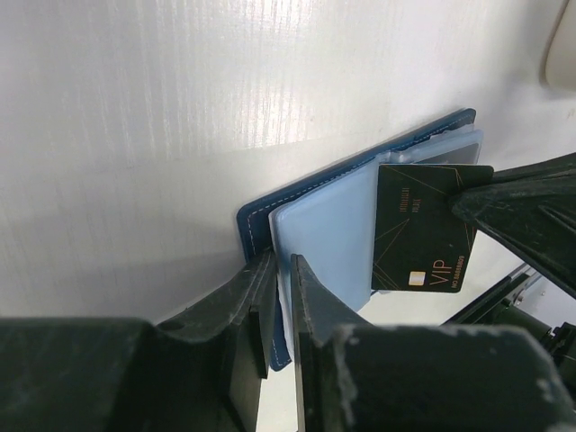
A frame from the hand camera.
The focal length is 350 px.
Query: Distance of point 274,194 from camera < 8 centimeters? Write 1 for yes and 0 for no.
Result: 0
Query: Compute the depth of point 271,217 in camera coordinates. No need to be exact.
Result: 14 centimeters
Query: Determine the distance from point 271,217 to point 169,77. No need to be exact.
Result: 7 centimeters
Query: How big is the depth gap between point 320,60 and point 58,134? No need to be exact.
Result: 4 centimeters
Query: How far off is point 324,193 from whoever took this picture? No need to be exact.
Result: 15 centimeters
